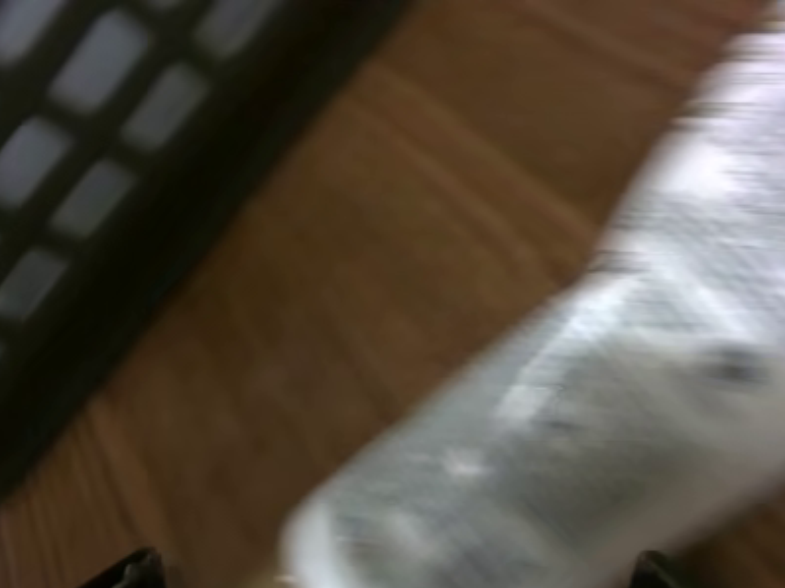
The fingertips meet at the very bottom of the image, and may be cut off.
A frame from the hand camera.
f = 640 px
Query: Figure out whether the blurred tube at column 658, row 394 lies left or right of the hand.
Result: Right.
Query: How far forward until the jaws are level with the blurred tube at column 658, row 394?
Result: 0.021 m.
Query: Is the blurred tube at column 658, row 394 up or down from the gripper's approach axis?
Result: Up.
